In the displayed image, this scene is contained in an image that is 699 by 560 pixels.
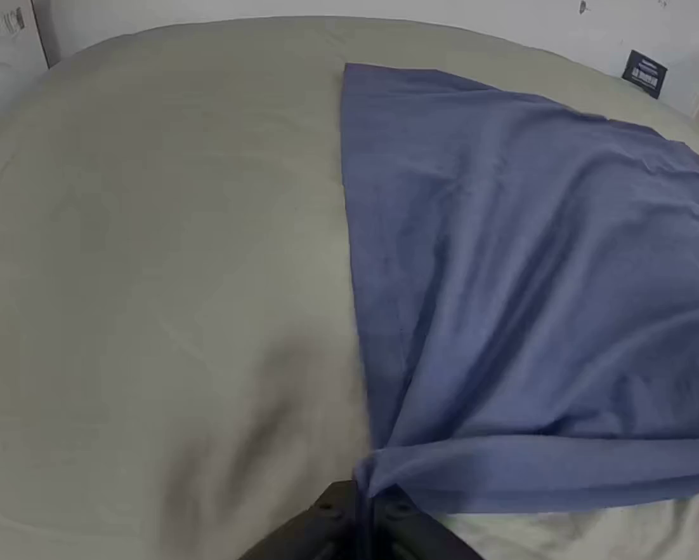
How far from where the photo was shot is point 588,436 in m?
0.13

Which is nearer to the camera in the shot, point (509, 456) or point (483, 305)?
point (509, 456)

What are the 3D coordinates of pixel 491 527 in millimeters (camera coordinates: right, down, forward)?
(58, 99, 113)

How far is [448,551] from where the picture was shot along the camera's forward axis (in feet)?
0.20

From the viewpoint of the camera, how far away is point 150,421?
13.1 cm

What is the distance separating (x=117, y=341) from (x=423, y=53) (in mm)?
572

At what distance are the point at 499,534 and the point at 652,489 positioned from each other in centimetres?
8.6

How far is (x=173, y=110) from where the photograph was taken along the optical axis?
323mm

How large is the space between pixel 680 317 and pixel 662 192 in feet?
0.62

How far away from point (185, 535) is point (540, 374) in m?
0.17

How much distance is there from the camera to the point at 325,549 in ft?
0.21

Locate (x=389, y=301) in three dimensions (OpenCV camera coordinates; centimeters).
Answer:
(1.9, 1.0, 17.2)

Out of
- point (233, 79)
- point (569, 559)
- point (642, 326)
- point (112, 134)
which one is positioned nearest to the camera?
point (569, 559)

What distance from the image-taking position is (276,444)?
0.13 meters

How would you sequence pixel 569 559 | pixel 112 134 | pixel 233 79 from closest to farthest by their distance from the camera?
pixel 569 559
pixel 112 134
pixel 233 79

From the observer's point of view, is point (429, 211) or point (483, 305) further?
point (429, 211)

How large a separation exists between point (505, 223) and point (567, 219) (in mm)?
56

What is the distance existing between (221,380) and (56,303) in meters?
0.13

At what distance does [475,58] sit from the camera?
0.52m

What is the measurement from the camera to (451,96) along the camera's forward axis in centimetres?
33.6

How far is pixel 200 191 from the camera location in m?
0.23

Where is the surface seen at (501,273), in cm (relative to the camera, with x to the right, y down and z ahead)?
(8.2, -0.5, 18.5)

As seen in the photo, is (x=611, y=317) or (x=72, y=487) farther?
(x=611, y=317)
